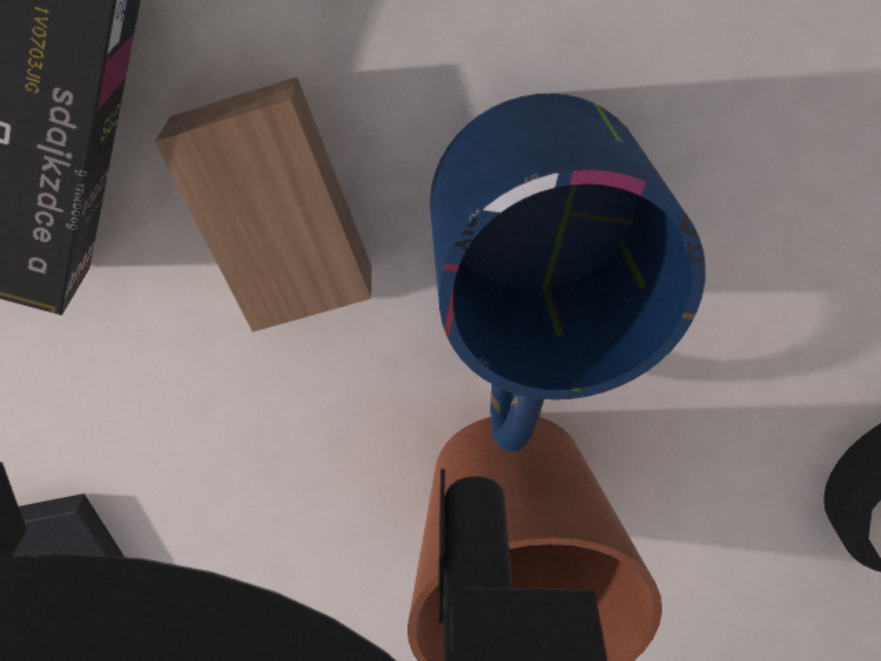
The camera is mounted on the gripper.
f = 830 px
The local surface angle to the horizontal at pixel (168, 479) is 0 deg.
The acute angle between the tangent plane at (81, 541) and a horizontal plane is 0 deg.
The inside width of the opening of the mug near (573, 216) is 6.7 centimeters.
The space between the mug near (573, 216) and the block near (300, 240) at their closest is 2.5 centimeters.
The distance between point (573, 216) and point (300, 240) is 9.3 centimeters.
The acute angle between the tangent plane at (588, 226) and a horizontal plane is 0 deg.
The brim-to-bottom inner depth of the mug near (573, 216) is 5.9 centimeters.
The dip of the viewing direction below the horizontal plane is 56 deg.
